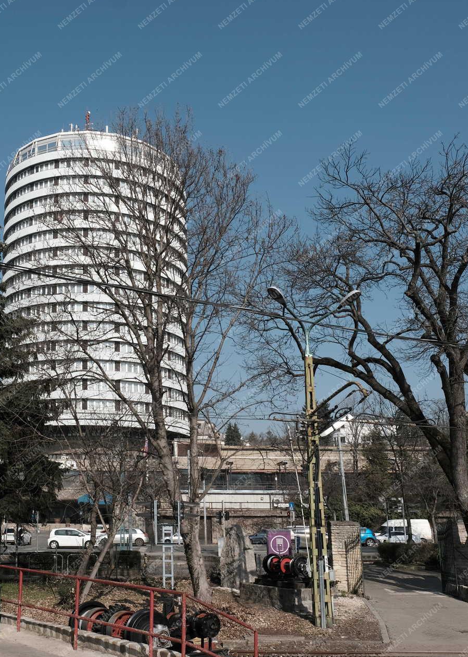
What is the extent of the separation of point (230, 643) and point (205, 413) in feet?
24.7

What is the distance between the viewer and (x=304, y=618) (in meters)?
18.0

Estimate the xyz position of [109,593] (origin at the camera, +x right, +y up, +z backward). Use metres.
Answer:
(-4.07, -8.63, -21.91)

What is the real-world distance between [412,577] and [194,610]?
50.6ft

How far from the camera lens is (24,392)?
2317cm

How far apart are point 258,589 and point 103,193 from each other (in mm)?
12852

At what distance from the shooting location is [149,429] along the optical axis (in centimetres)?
2116

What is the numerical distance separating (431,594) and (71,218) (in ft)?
59.4

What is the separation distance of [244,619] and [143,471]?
5.33 metres

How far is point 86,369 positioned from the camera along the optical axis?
2222 cm

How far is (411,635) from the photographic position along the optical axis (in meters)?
16.4

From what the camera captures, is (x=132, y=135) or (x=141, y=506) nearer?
(x=132, y=135)

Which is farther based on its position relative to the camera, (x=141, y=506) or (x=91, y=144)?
(x=141, y=506)

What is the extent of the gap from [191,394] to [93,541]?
5368mm

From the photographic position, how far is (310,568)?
60.9 ft

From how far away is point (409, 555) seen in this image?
34602 mm

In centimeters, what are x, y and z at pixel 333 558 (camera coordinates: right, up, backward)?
(347, -800, -2343)

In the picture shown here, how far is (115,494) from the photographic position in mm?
19741

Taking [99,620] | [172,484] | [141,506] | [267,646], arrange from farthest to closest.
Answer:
1. [141,506]
2. [172,484]
3. [267,646]
4. [99,620]

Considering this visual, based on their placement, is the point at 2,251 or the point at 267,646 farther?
the point at 2,251

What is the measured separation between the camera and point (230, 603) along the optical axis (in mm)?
19556

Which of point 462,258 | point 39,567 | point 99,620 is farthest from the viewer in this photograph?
point 39,567

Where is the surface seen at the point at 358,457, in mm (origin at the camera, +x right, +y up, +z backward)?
(11771, -12114, -63399)
